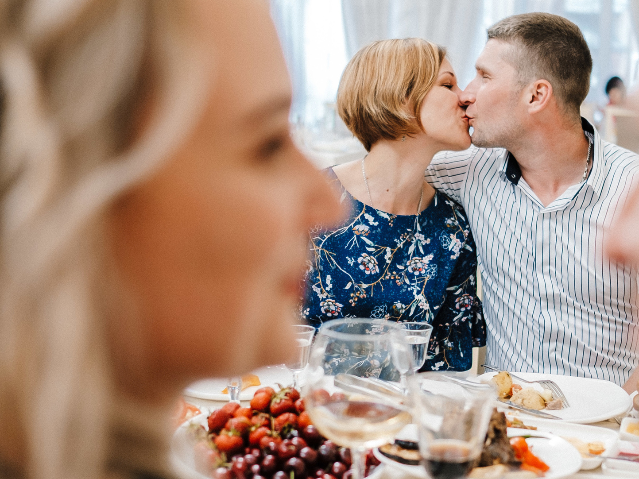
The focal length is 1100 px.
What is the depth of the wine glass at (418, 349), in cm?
161.9
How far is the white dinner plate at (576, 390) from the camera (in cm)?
159.0
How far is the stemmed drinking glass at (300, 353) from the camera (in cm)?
159.1
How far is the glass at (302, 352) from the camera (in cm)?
159.1
